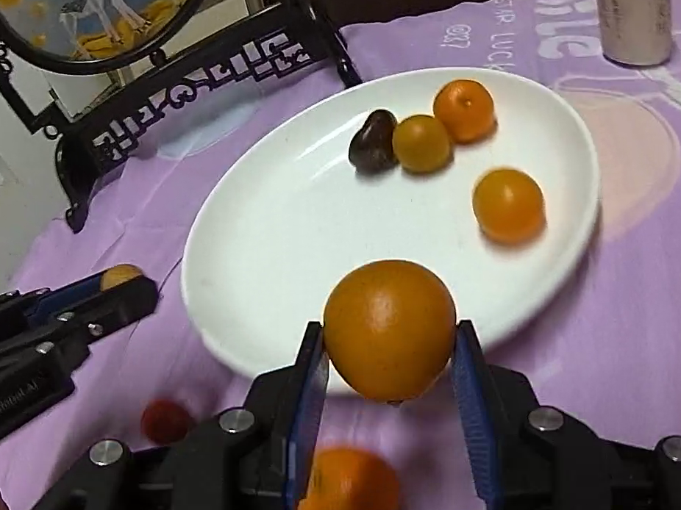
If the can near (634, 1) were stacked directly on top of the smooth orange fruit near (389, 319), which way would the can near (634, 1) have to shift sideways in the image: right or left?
Left
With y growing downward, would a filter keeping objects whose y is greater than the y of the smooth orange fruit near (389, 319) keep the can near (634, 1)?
No
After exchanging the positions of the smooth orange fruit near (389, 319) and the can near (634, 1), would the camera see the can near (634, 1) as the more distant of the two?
No
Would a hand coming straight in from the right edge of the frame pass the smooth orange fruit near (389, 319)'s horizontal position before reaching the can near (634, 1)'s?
No
